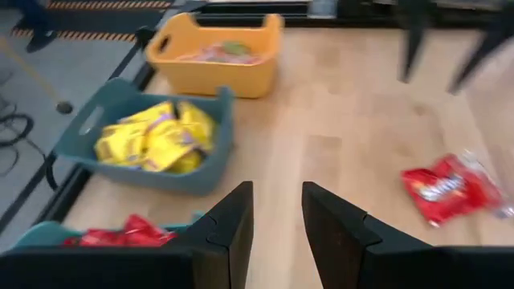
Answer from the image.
- left or right from the jaws to the yellow packet located at (x=173, y=144): left
- gripper advance to level with the yellow bin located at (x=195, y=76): 32.4 centimetres
- approach-axis distance from the gripper tips to the yellow packet located at (x=173, y=144): 22.6 centimetres
- end effector tip to the red candy packet located at (x=452, y=189) distance: 28.7 centimetres
